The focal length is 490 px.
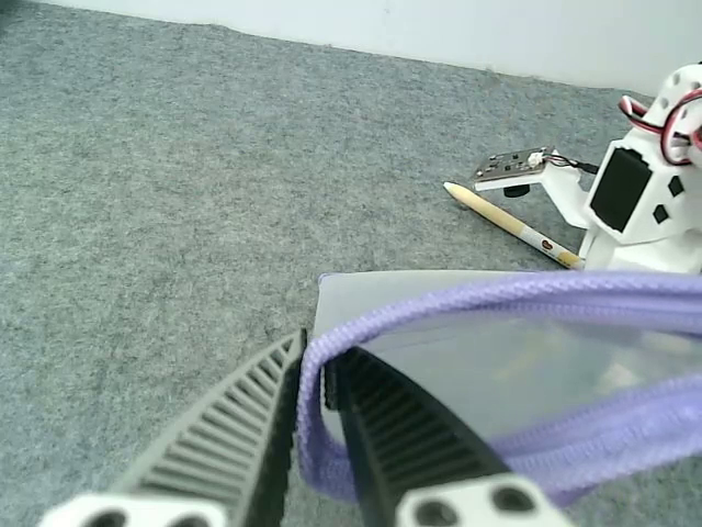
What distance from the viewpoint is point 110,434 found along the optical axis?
0.804 feet

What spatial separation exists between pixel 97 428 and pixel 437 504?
225 millimetres

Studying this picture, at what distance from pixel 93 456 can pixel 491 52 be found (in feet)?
1.60

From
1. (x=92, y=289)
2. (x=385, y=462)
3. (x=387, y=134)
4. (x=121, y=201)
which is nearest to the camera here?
(x=385, y=462)

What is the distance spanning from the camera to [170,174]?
0.36 metres

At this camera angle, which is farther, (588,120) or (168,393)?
(588,120)

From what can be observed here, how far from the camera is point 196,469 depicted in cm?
8.4

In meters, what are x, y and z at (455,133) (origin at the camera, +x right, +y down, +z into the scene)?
(0.096, -0.117, 0.442)

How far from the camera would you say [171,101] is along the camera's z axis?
40.7 cm

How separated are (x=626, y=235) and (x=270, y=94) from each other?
12.03 inches

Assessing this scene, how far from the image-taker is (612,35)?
491 mm

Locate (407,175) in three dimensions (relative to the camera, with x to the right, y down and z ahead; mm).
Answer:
(47, -72, 398)

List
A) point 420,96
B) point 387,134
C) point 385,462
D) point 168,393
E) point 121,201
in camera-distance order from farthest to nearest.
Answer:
point 420,96 > point 387,134 > point 121,201 > point 168,393 > point 385,462

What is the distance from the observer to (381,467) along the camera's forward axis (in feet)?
0.28

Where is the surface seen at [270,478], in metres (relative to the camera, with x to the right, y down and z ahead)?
(-0.014, 0.038, 0.088)

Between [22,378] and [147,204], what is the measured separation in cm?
13.2

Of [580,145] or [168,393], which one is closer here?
[168,393]

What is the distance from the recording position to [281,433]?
100mm

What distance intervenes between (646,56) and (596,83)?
51 mm

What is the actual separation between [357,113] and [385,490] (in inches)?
15.56

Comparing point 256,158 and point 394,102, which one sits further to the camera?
point 394,102

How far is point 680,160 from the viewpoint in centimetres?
23.6

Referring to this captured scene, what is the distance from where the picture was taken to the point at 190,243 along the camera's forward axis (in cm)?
32.3
